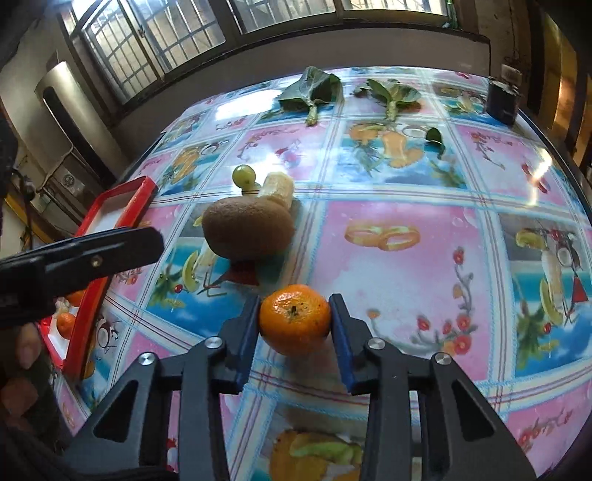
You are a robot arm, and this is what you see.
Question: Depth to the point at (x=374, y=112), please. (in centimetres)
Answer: 25.1 centimetres

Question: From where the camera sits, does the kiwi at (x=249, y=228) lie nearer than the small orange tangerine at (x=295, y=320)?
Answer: no

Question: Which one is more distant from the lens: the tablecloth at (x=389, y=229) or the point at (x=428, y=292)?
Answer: the tablecloth at (x=389, y=229)

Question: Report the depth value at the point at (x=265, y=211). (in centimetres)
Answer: 14.0 centimetres

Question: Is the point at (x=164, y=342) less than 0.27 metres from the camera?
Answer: yes

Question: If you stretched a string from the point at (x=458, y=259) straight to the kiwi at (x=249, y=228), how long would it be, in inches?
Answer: 5.5 inches

